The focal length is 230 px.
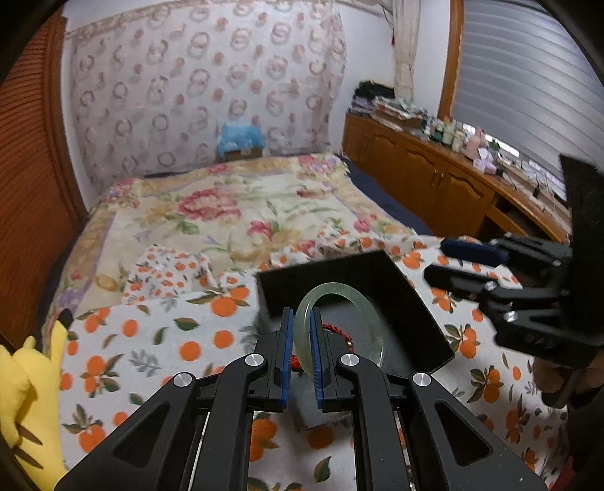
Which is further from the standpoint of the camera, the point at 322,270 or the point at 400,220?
the point at 400,220

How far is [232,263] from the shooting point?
2.111 feet

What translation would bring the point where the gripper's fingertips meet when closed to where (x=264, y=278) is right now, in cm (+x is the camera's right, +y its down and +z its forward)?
(-3.1, -1.7, 5.8)

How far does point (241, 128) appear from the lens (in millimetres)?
1626

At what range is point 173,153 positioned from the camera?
1.532 m

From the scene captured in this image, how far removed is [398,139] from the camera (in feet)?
4.680

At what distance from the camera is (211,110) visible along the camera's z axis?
1.452 m

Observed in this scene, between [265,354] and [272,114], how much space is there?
6.547ft

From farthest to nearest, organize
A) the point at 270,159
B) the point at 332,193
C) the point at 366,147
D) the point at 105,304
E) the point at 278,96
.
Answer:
the point at 366,147 → the point at 278,96 → the point at 270,159 → the point at 332,193 → the point at 105,304

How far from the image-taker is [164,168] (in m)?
1.571

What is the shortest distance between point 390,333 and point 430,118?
193.1cm

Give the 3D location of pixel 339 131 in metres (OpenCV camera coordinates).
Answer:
(0.357, -1.194, 1.959)

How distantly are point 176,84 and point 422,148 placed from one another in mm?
1806

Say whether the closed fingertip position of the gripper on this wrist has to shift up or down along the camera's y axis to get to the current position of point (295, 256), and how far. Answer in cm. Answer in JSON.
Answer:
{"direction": "up", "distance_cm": 3.7}

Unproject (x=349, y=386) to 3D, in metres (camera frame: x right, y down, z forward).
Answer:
(0.016, 0.044, 0.069)

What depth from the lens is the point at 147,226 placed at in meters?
0.762

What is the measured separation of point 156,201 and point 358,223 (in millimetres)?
899

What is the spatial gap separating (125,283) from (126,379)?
1.713 ft

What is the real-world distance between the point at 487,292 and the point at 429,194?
1.470 meters

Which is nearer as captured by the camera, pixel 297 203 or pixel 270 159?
pixel 297 203

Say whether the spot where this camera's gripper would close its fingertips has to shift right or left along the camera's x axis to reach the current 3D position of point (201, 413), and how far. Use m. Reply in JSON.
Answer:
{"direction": "left", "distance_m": 0.034}

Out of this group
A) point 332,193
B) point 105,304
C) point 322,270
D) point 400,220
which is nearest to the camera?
point 322,270

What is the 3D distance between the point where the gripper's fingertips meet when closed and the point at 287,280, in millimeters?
72

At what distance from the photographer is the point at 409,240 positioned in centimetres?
47.8

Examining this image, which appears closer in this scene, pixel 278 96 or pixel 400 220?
pixel 400 220

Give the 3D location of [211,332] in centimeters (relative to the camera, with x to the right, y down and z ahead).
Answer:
(-8.6, 7.2, 20.3)

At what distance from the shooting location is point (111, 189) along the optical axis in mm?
875
